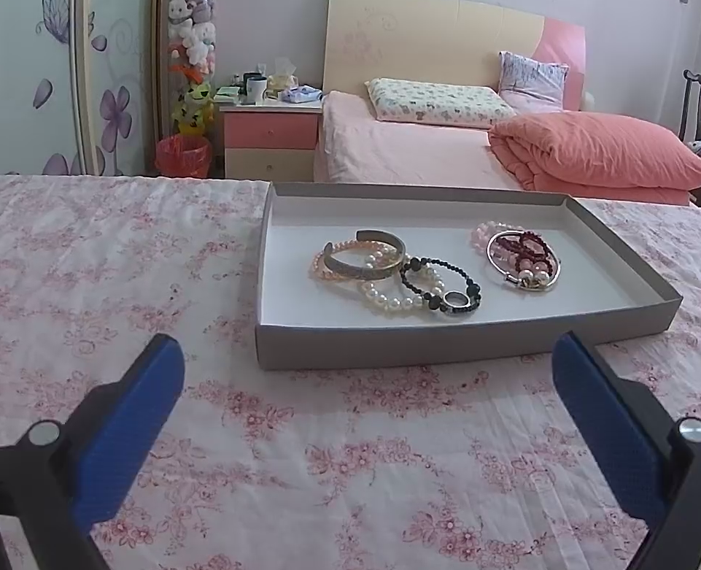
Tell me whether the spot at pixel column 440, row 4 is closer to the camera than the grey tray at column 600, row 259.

Nope

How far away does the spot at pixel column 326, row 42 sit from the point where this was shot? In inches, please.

About 76.9 in

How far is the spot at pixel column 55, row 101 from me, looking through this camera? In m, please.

About 1.112 m

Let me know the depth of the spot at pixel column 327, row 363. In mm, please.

About 267 mm

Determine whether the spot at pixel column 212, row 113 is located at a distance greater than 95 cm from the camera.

Yep

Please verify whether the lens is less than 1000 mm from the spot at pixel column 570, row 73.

Nope

